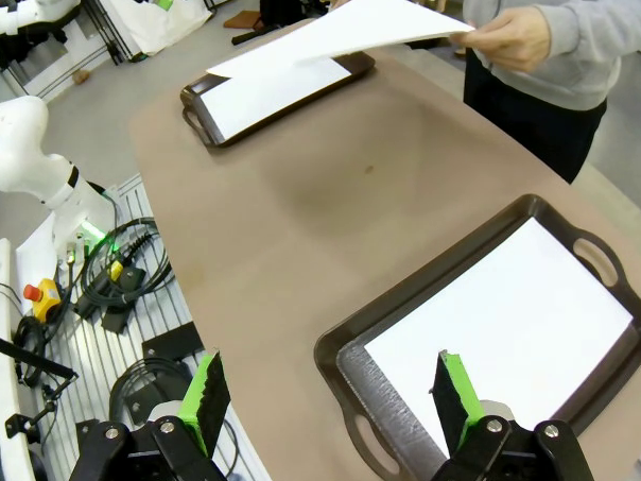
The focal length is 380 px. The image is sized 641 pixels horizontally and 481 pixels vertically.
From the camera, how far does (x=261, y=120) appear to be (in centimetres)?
70.2

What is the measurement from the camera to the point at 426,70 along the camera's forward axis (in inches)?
83.25

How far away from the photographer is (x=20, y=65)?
9.255 feet

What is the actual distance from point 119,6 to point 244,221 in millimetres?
3405

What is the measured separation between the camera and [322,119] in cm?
70.6

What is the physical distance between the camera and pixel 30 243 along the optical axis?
0.935 metres

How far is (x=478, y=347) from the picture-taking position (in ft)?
1.388

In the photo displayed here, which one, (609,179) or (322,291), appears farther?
(609,179)

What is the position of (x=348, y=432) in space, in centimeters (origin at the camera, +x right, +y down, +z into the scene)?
(3.0, 20.9, 38.1)

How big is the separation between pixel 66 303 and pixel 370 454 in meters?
0.764

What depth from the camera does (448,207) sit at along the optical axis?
0.545 metres

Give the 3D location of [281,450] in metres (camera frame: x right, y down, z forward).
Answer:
(-0.048, 0.252, 0.412)

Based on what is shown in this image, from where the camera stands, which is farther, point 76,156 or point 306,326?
point 76,156

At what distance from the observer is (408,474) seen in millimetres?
361

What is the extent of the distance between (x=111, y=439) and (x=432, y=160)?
59.6 centimetres

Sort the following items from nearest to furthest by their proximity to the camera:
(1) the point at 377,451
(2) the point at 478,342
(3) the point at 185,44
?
(1) the point at 377,451, (2) the point at 478,342, (3) the point at 185,44

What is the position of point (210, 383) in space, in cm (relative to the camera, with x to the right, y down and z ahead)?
(-3.7, 4.8, 11.9)

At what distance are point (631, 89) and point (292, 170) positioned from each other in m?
2.496

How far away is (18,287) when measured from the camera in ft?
2.795

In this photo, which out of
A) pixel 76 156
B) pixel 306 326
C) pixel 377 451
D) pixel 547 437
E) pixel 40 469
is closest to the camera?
pixel 547 437

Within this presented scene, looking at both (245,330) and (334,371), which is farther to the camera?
(245,330)

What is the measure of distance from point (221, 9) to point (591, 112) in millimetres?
3813

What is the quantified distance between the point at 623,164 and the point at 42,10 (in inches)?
92.63
